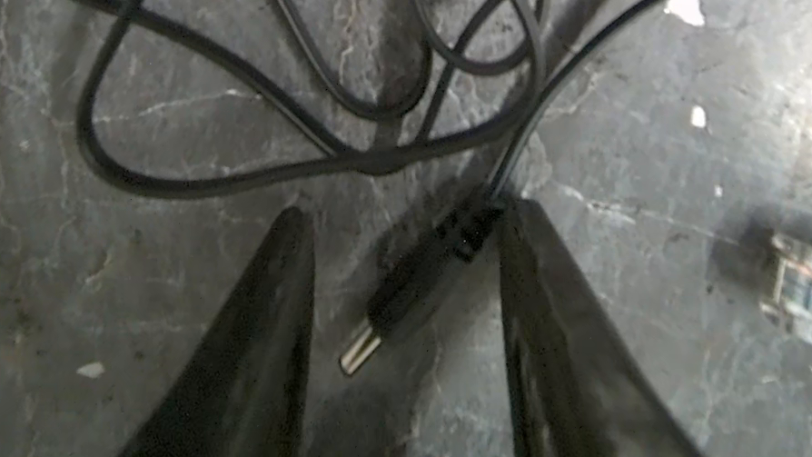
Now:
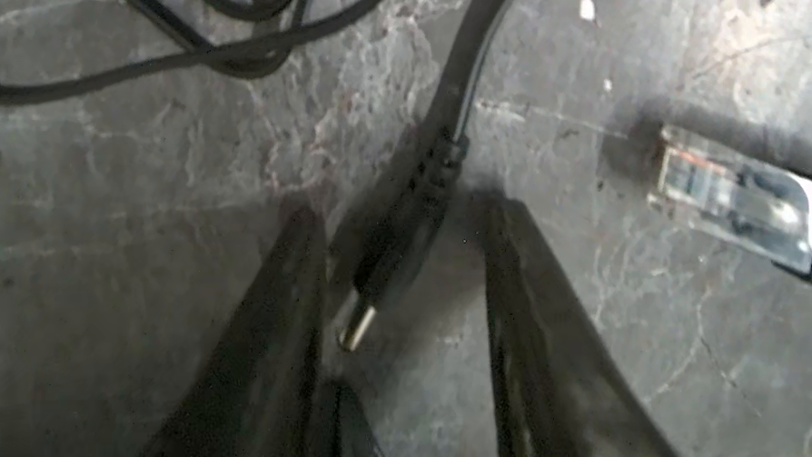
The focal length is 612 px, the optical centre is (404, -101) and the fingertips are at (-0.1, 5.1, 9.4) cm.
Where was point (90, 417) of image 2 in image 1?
out of view
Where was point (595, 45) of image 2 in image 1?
[705, 152]
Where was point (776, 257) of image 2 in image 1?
out of view
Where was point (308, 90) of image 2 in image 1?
[426, 185]
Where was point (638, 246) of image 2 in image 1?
[747, 352]
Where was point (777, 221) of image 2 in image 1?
out of view
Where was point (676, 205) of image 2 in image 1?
[793, 319]
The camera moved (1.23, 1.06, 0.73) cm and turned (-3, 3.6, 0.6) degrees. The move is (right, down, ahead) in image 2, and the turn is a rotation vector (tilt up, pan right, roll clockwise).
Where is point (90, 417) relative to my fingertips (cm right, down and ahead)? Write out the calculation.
Same point in image 1: out of view, so can't triangulate
Depth ~ 10.3 cm
Right of the camera ~ -5.3 cm
Down from the camera ~ 8.2 cm
From the fingertips = (right, down, depth) - fingertips = (-5.3, 8.2, 10.3) - (-0.1, 5.1, 9.4) = (-5.2, 3.1, 0.9) cm
Is that point where the fingertips would close? no
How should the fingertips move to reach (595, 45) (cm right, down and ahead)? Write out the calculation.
Same point in image 1: (705, 152)
Lens distortion: small
Corrected for the turn = (705, 152) rotated by (3, -3.6, -0.6) degrees = (656, 106)
Shift in x = 656 - 595 = 61 px
Pixels from centre = 656 - 404 = 252 px
Depth = (focal length * move right - pixels from centre * move ahead) / shift = (612 * 1.23 - 252 * 0.73) / 61 = (752.76 - 183.96) / 61 = 568.8 / 61 = 9.3 cm
Right of the camera = (x - centre x) * depth / focal length = (595 - 404) * 9.3 / 612 = 2.9 cm
Down from the camera = (y - centre y) * depth / focal length = (45 - (-101)) * 9.3 / 612 = 2.2 cm
From the fingertips = (right, down, depth) - fingertips = (2.9, 2.2, 9.3) - (-0.1, 5.1, 9.4) = (3.0, -2.9, -0.1) cm
Is that point where the fingertips would close? no
